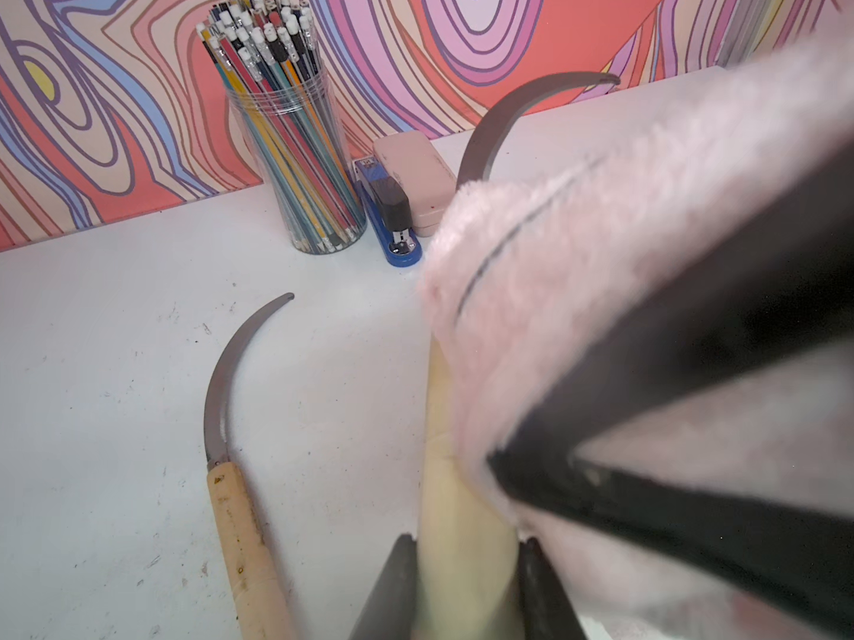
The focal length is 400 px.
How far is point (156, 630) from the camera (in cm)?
23.2
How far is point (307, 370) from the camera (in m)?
0.34
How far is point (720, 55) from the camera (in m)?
0.67
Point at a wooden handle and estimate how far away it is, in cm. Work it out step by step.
Position in the image: (255, 586)
Opposite edges: (229, 579), (275, 568)
Apparent size = sqrt((275 - 229)^2 + (579 - 568)^2) = 47 px
Real size: about 2.6 cm
Depth = focal length * real size / apparent size = 400 * 2.6 / 47 = 22.1 cm
